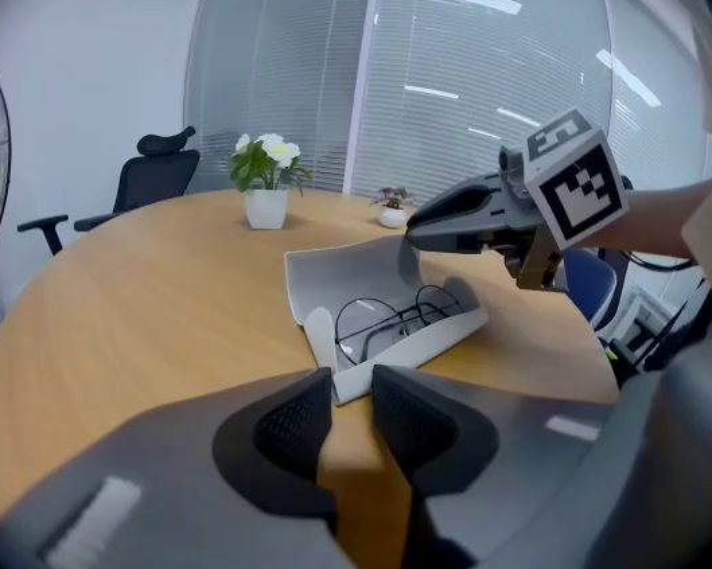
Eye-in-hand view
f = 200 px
Which object has the greater depth, pixel (417, 117) or pixel (255, 213)?
pixel (417, 117)
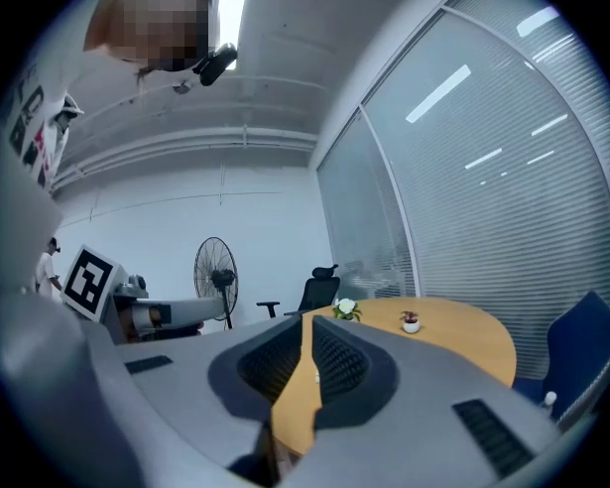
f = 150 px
Which object has the greater depth, pixel (247, 138) or pixel (241, 185)?
pixel (241, 185)
